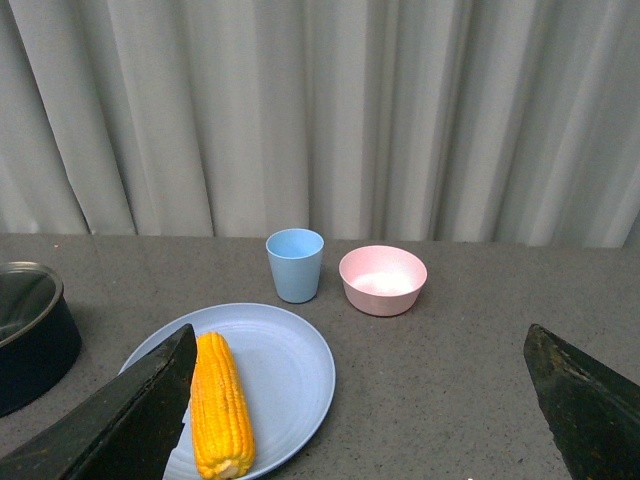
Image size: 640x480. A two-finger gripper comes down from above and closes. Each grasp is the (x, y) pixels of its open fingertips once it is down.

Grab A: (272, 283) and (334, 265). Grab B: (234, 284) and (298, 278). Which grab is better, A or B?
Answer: A

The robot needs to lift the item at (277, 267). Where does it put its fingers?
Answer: [[263, 274], [328, 271]]

